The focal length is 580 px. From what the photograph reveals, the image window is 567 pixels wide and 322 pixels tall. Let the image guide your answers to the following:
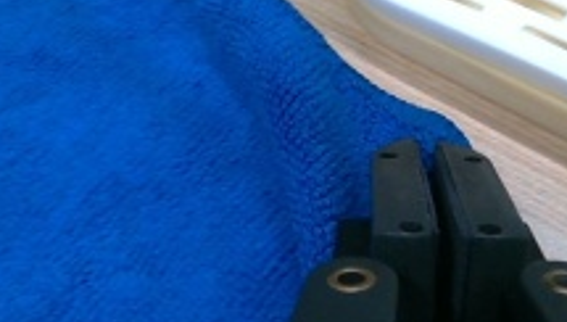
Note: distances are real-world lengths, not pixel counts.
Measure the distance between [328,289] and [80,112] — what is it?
77mm

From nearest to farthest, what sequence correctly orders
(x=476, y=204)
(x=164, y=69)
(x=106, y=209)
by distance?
(x=476, y=204) → (x=106, y=209) → (x=164, y=69)

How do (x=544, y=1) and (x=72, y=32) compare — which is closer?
(x=544, y=1)

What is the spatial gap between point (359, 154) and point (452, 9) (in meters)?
0.043

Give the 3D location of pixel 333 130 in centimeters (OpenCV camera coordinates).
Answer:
(0.9, -0.5, 9.9)

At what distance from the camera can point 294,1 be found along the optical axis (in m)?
0.150

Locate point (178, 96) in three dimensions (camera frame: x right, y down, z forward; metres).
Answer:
(-0.021, -0.013, 0.122)

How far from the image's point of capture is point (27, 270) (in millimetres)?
102

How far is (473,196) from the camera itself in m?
0.081

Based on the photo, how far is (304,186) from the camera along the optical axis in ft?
0.315

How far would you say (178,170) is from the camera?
4.27 inches

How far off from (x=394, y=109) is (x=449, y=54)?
2.5 centimetres

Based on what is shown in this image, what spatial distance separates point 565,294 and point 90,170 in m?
0.085

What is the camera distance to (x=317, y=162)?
9.6 cm

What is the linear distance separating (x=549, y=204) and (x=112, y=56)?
100 millimetres

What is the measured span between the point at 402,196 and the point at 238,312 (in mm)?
32

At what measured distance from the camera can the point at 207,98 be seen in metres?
0.119

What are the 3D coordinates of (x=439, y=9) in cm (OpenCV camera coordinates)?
(3.3, -3.2, 11.9)

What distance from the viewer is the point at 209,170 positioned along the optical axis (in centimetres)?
10.7

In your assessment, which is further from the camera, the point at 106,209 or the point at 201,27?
the point at 201,27

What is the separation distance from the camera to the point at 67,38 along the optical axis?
0.474 ft

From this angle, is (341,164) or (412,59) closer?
(341,164)

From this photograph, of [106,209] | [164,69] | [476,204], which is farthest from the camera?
[164,69]
